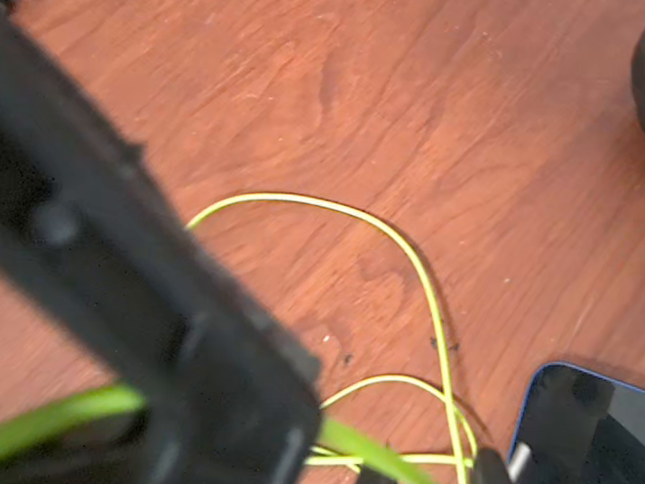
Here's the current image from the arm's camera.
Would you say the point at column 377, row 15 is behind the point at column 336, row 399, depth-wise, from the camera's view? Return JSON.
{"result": true}
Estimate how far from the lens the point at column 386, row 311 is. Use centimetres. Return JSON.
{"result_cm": 24.0}
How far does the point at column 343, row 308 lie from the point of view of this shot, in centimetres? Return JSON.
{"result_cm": 24.6}
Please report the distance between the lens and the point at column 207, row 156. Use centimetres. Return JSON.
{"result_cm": 28.6}
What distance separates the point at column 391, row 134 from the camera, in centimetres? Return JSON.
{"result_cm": 26.3}
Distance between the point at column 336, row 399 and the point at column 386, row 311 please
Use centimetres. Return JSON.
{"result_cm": 3.4}
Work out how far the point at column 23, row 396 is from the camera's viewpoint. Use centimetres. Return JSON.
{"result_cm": 27.5}
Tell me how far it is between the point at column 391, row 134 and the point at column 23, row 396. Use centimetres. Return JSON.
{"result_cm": 17.3}
